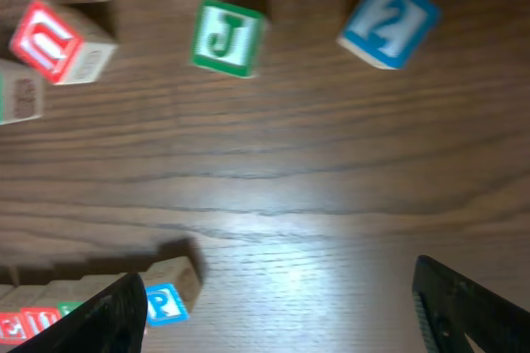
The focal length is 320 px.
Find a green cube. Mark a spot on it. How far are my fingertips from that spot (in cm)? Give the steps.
Where the fingertips would meet: pixel (268, 291), depth ≈ 9.5 cm
Green cube: pixel (231, 25), depth ≈ 14.6 cm
Forward = object depth − fingertip depth = 14.6 − 9.5 = 5.1 cm
Right of the fingertips ≈ -1.7 cm
Down from the fingertips ≈ -10.4 cm
Distance = √(forward² + right² + down²) = √(5.1² + (-1.7)² + (-10.4)²) = 11.7 cm
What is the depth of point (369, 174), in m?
0.192
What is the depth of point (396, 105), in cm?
17.7
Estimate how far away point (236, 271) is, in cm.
22.7
